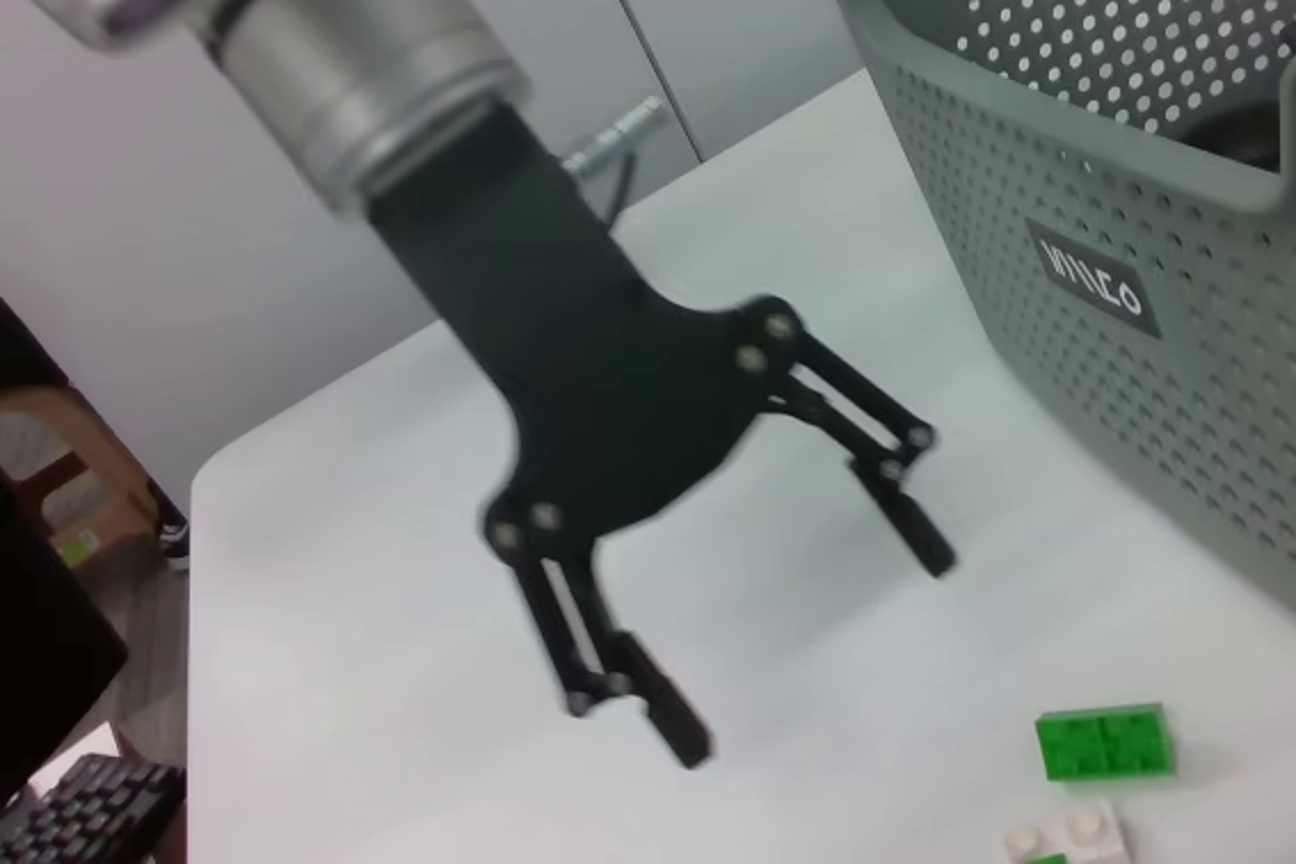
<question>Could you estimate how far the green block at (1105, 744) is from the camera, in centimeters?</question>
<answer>About 36.0 cm</answer>
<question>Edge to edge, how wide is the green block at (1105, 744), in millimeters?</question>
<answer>About 18 mm</answer>
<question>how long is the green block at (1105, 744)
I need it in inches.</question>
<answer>About 1.3 in</answer>
